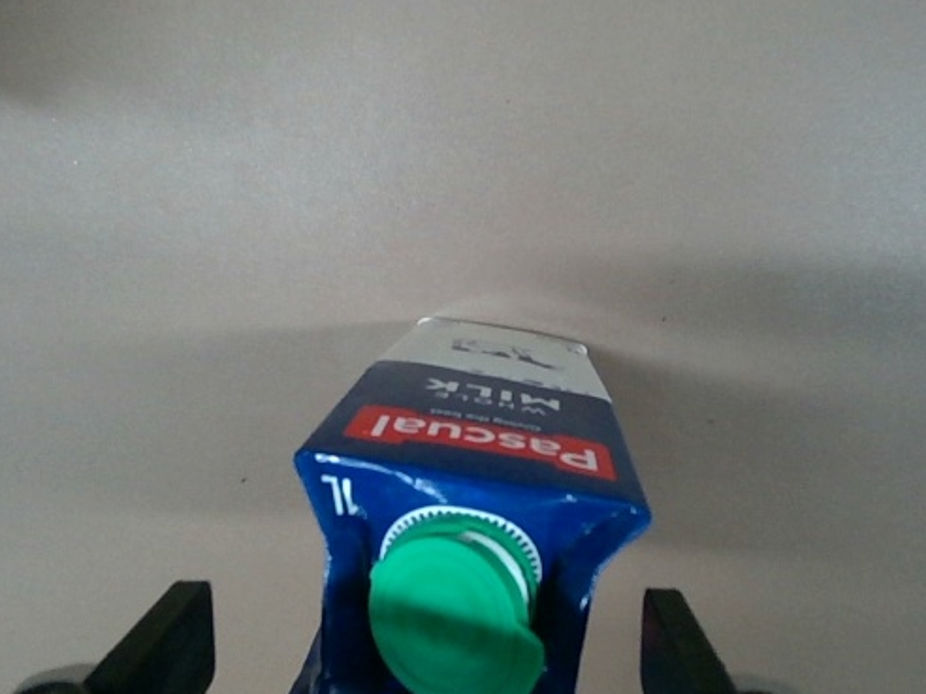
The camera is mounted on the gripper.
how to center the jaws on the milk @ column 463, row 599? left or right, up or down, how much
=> Right: 0.8 cm / up: 2.1 cm.
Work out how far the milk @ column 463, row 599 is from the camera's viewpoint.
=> 13.1 cm.
